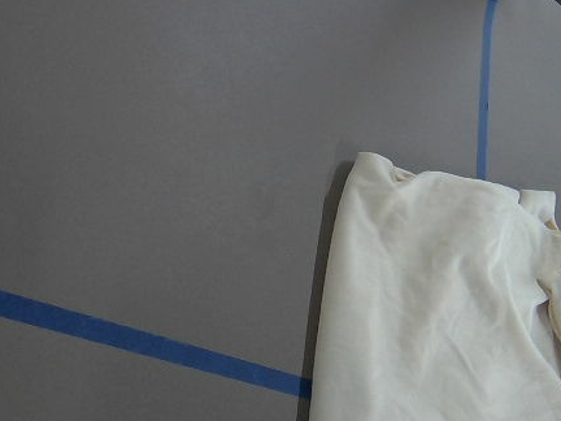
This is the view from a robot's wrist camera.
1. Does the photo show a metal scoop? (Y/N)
N
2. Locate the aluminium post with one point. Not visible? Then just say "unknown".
unknown
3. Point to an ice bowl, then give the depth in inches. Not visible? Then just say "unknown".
unknown
